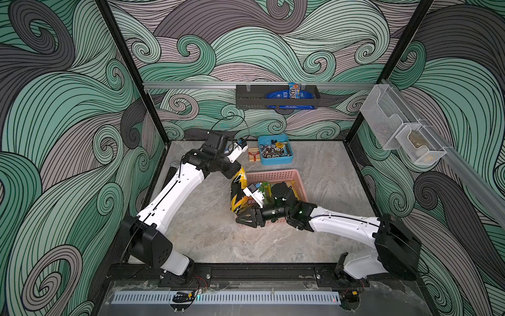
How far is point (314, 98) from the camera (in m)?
0.952
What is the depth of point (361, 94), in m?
1.028
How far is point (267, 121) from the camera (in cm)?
118.0
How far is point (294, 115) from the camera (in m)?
1.144
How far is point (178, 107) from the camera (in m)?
1.092
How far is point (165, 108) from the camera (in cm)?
109.9
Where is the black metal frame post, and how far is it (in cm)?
(144, 97), 100.3 cm
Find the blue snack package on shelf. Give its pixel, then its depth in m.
(294, 92), 0.915 m
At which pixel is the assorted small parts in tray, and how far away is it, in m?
(276, 149), 1.173 m
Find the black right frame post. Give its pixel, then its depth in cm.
(355, 122), 115.6 cm
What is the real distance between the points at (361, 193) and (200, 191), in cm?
83.5
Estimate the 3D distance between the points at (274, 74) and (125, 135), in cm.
76.1
